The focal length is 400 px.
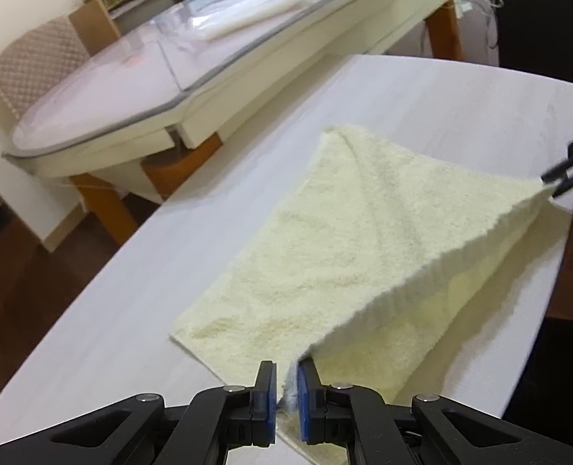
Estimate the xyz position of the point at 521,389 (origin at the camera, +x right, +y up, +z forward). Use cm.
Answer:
(24.2, -15.5, 33.1)

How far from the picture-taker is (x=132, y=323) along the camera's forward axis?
0.326m

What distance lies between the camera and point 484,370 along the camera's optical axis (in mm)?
204

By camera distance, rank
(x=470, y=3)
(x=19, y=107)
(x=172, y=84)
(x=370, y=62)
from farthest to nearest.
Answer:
(x=19, y=107)
(x=470, y=3)
(x=370, y=62)
(x=172, y=84)

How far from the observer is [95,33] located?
136.4 cm

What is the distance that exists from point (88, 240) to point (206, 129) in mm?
1448

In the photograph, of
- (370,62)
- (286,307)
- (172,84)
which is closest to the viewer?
(286,307)

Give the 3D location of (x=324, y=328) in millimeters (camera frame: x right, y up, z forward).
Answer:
(26, -64, 263)

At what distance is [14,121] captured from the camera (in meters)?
1.380

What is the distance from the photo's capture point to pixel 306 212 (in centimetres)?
34.2

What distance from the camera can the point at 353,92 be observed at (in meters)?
0.474

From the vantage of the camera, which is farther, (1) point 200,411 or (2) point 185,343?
(2) point 185,343

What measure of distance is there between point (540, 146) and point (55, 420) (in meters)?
0.508

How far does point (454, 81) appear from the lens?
429mm

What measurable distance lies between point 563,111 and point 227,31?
0.451 metres

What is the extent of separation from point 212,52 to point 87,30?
132.2 centimetres

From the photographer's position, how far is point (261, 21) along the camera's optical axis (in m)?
0.526

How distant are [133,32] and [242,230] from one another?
910mm

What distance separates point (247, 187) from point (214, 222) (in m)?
0.052

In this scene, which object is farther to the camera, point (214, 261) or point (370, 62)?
point (370, 62)

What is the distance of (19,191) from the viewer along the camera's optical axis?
151.3cm

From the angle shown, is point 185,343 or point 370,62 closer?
point 185,343

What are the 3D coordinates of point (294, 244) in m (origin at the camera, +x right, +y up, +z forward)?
(0.007, -0.009, 0.324)
